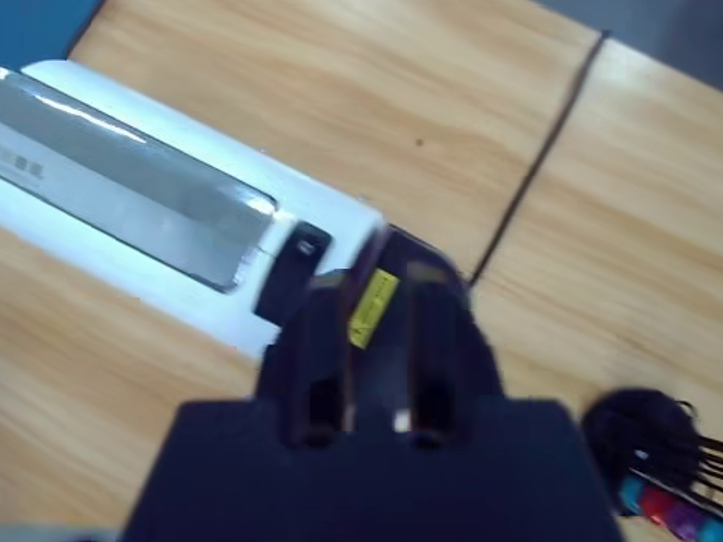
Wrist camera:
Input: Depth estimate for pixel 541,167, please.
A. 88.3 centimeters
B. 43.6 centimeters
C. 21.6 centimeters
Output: B. 43.6 centimeters
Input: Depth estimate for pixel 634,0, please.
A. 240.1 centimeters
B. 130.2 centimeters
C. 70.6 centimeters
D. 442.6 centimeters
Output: B. 130.2 centimeters
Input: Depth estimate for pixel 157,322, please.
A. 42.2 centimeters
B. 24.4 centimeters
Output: A. 42.2 centimeters
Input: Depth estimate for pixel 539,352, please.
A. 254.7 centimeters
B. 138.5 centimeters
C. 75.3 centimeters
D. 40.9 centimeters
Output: D. 40.9 centimeters
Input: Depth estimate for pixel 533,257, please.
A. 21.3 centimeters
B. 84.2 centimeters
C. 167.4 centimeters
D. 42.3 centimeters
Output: D. 42.3 centimeters
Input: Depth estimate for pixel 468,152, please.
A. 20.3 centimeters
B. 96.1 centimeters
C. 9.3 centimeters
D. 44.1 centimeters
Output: D. 44.1 centimeters
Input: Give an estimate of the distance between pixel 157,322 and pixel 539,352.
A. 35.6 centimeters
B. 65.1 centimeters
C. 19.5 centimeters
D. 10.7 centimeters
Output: A. 35.6 centimeters
